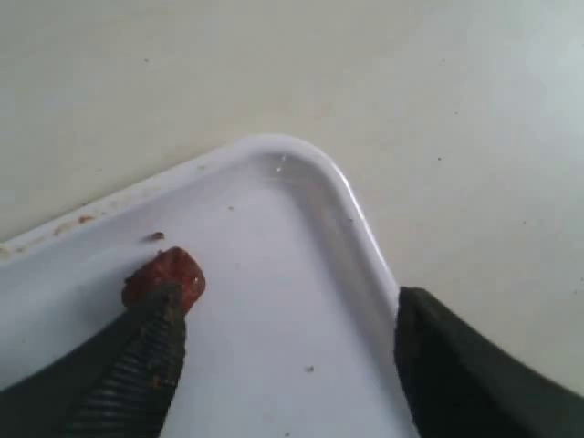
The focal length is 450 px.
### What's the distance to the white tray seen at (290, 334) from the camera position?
0.167 metres.

